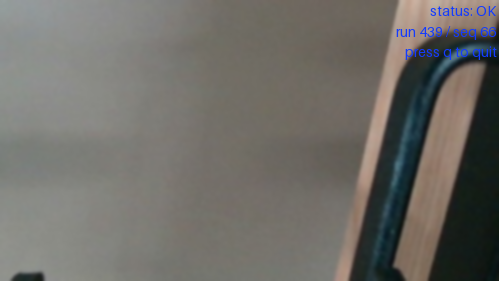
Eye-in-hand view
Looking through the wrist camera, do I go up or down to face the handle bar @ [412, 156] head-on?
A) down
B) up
B
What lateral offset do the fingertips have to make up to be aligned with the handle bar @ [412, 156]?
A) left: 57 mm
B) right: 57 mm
B
